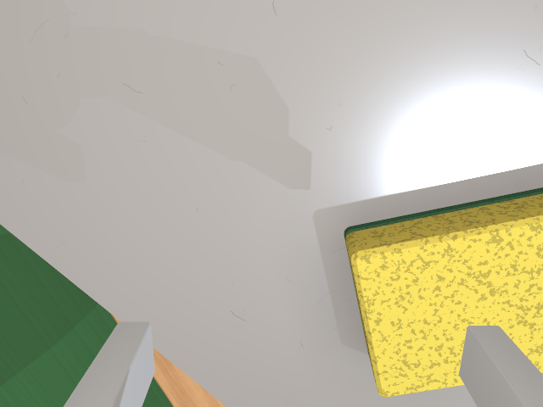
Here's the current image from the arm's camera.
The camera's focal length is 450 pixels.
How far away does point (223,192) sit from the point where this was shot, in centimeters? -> I'd estimate 21 cm.
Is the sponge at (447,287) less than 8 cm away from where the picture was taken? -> No
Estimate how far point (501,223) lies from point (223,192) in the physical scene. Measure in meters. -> It comes to 0.12 m.
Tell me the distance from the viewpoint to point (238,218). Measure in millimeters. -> Maybe 211 mm.
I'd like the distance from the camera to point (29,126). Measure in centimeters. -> Its depth is about 20 cm.
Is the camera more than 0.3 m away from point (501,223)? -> No
